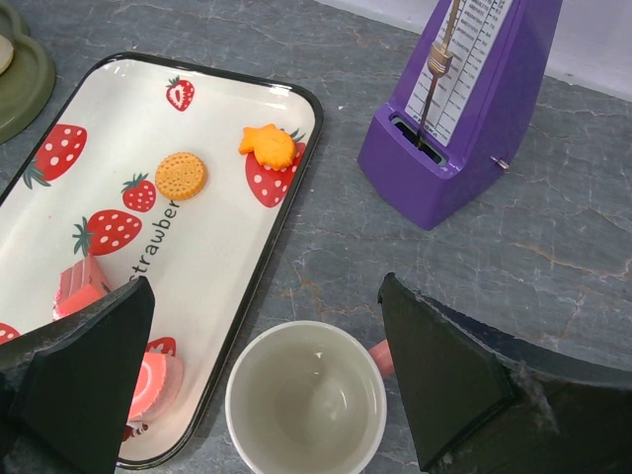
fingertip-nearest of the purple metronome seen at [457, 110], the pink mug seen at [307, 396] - the pink mug
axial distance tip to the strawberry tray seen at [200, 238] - 0.153 m
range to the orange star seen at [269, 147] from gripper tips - 0.252 m
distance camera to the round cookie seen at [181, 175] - 0.391 m
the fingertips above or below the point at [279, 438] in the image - above
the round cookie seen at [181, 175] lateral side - left
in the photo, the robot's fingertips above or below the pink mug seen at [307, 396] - above
